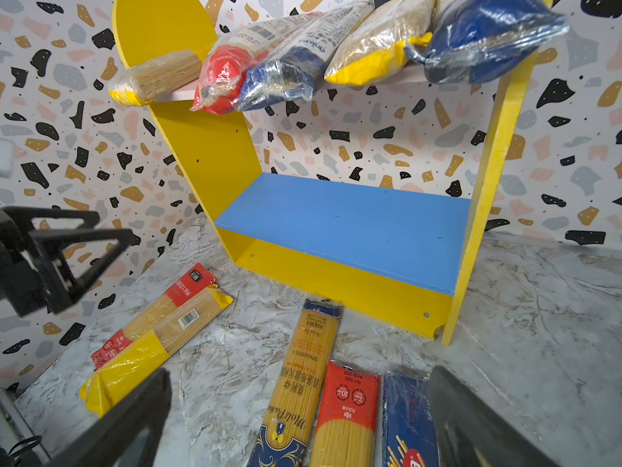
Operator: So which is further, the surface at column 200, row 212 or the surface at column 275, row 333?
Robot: The surface at column 200, row 212.
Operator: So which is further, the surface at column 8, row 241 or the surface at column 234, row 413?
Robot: The surface at column 234, row 413.
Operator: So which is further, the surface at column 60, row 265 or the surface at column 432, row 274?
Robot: The surface at column 432, row 274.
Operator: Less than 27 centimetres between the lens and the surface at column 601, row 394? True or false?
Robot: False.
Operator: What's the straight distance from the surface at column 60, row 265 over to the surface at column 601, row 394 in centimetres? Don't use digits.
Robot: Sixty-six centimetres.
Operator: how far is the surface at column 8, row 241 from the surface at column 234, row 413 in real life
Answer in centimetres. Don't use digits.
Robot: Thirty-eight centimetres.
